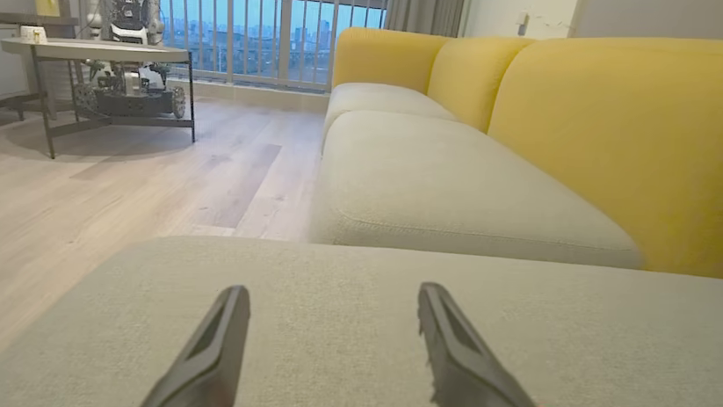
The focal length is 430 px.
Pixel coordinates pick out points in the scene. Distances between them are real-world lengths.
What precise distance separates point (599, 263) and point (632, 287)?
0.950ft

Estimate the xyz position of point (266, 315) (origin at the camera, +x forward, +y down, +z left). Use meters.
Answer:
(0.355, 0.095, 0.081)

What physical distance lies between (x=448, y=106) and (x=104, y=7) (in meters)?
2.057

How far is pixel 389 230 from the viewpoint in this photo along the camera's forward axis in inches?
28.15

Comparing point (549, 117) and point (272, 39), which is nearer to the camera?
point (549, 117)

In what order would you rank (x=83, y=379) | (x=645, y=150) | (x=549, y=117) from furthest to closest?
(x=549, y=117) → (x=645, y=150) → (x=83, y=379)

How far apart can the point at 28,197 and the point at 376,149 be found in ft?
4.170

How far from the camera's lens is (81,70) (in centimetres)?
238.6

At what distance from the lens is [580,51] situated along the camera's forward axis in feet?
3.891

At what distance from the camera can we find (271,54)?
3.807 metres

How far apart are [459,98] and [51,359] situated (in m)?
1.981

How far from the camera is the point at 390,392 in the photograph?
0.287 meters

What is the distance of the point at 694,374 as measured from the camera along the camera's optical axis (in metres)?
0.342

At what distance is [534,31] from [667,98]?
146.5 cm

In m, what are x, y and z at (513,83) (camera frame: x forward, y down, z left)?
(1.534, -0.412, -0.519)

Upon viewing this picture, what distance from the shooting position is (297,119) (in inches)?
122.99

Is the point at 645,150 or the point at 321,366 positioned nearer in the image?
the point at 321,366

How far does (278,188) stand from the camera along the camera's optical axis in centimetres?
174.6

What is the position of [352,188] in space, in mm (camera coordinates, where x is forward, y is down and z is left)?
(799, -27, 17)

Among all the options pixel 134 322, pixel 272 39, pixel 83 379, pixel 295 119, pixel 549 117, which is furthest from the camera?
pixel 272 39

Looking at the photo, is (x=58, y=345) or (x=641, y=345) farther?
(x=641, y=345)

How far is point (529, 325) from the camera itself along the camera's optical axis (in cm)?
37.9

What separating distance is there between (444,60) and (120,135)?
6.023 ft
